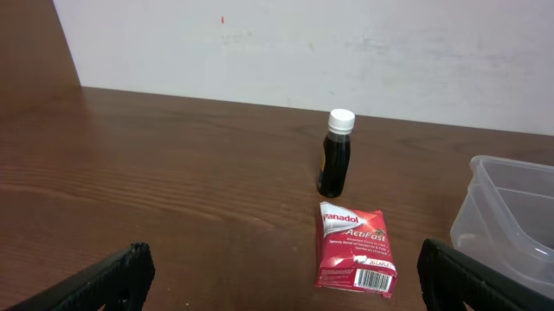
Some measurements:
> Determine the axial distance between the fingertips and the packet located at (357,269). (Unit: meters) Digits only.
0.109
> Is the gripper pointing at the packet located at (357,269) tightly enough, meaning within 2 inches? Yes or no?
No
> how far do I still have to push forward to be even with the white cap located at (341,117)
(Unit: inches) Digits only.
9.3
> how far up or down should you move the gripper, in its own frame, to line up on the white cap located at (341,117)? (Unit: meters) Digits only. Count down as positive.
0.028
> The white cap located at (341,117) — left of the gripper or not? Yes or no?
No
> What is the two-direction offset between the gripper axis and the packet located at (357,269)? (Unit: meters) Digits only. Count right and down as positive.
(0.070, 0.128)
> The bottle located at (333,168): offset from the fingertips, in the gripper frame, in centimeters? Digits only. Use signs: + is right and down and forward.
(6.7, 9.4, 23.3)
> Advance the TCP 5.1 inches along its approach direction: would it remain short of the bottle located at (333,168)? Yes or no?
Yes
